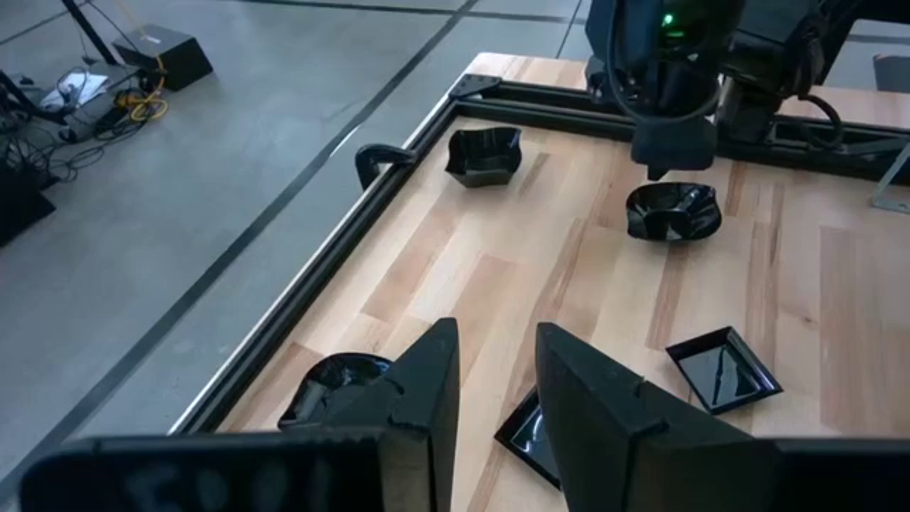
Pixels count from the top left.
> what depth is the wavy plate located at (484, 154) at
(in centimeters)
approximately 56.7 centimeters
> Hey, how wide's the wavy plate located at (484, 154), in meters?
approximately 0.086 meters
